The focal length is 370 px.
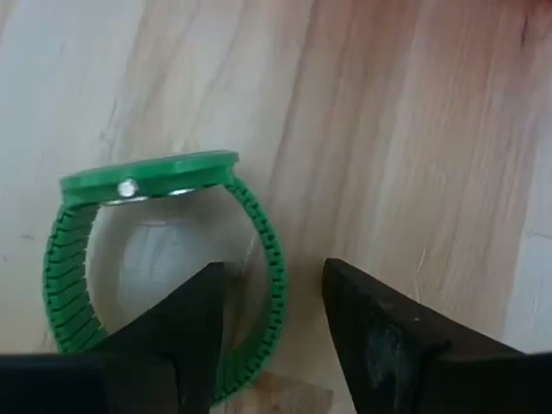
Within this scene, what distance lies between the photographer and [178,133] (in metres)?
0.11

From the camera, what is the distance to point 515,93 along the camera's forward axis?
0.396 ft

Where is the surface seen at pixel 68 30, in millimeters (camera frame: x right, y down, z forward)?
(-67, -57, 115)

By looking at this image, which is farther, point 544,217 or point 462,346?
point 544,217

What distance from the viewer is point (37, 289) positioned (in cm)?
10.4

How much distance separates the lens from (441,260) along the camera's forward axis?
0.11 m

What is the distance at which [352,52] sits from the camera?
0.12 m

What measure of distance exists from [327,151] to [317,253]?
1.22 inches

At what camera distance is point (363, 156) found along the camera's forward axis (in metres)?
0.12

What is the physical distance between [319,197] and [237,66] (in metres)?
0.05

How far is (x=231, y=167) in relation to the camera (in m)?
0.08

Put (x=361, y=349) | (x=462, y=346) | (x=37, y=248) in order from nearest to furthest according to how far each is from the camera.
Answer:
(x=462, y=346) < (x=361, y=349) < (x=37, y=248)

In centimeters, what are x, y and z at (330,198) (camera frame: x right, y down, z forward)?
(1.6, -0.3, 11.3)

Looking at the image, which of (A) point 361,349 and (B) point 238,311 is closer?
(A) point 361,349

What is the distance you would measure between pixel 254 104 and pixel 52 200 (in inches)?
2.71

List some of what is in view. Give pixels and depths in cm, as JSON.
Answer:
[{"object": "green watch", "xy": [161, 183], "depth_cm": 7.6}]

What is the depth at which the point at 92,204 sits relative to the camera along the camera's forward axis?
81mm

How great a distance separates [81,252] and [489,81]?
0.430 ft
